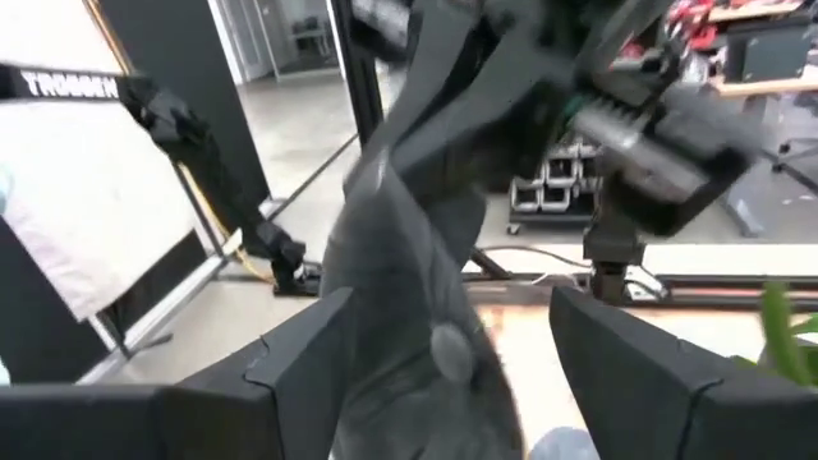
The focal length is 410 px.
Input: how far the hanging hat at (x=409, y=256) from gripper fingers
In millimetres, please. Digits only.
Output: 24
